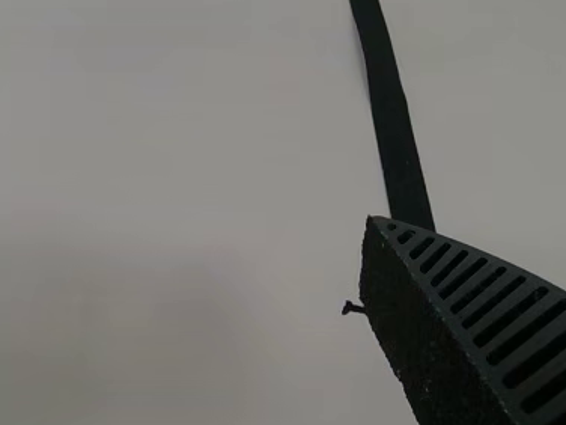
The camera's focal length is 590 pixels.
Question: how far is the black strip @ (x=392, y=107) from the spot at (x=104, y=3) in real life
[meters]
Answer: 0.243 m

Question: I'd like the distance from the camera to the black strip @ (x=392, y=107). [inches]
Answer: Roughly 16.4 in.

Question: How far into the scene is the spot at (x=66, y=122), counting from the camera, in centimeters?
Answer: Its depth is about 38.0 cm.

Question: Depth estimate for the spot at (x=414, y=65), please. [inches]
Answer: I'd say 17.6 in.

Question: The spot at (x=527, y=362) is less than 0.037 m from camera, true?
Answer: no

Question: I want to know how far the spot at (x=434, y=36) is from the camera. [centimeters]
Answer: Close to 47.3 cm.

